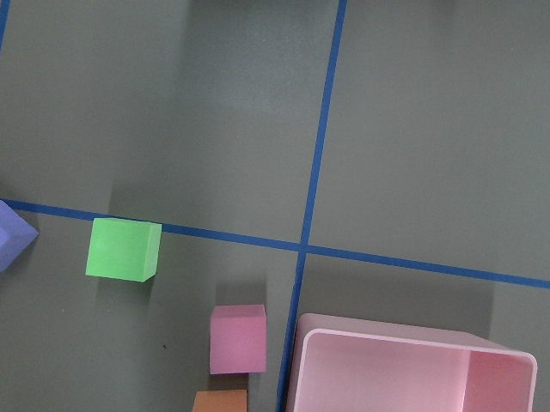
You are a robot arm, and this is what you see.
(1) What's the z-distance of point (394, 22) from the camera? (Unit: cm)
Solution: 50.5 cm
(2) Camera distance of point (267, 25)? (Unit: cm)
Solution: 49.3 cm
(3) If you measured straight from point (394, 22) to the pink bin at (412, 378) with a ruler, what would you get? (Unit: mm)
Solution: 451 mm
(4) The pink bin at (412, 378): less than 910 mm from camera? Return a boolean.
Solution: true
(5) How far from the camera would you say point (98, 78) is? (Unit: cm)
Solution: 47.7 cm
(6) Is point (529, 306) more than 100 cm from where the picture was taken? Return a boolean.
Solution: false
